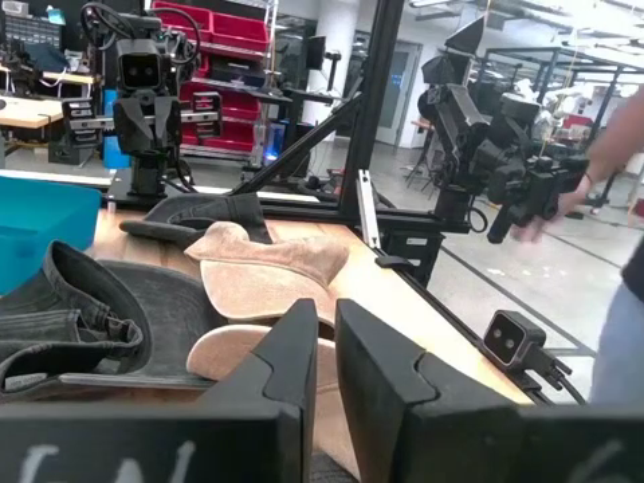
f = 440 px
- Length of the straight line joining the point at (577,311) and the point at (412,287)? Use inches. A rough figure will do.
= 111
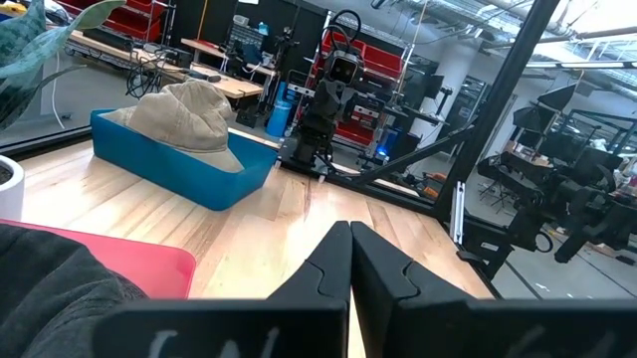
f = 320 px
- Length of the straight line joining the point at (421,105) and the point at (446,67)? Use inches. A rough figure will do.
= 37
